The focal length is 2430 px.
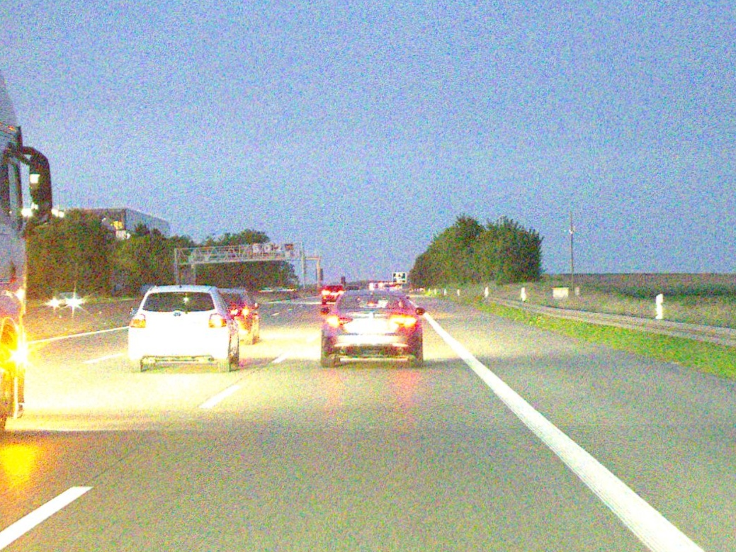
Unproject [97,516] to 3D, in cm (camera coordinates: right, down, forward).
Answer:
(-174, 154, 1565)

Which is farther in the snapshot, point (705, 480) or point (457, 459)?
point (457, 459)

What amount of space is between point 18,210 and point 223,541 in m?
9.32

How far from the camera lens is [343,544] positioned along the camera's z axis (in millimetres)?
14142

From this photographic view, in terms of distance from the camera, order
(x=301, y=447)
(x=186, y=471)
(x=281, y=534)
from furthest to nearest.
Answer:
(x=301, y=447) > (x=186, y=471) > (x=281, y=534)

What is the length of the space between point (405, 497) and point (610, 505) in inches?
60.7

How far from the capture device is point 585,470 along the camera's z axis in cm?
1952

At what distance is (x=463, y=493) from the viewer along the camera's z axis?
17567mm

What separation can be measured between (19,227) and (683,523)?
30.3 ft

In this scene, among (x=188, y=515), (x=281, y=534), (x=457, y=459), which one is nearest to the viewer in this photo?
(x=281, y=534)

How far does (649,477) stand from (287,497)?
3.27m

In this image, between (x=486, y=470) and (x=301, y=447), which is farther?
(x=301, y=447)

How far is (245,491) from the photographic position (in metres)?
17.6

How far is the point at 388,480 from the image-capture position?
18.7 m

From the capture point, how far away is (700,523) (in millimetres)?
15251

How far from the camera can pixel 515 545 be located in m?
14.1

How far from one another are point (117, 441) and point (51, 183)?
8.22ft

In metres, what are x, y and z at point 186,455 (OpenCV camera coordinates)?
(-1.56, 1.54, 20.98)

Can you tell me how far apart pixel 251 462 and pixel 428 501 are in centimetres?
357

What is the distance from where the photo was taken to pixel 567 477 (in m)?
19.0

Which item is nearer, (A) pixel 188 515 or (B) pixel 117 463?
(A) pixel 188 515

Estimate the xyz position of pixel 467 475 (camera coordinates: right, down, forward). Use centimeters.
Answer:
(78, 157, 1913)

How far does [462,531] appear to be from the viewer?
14.8 m
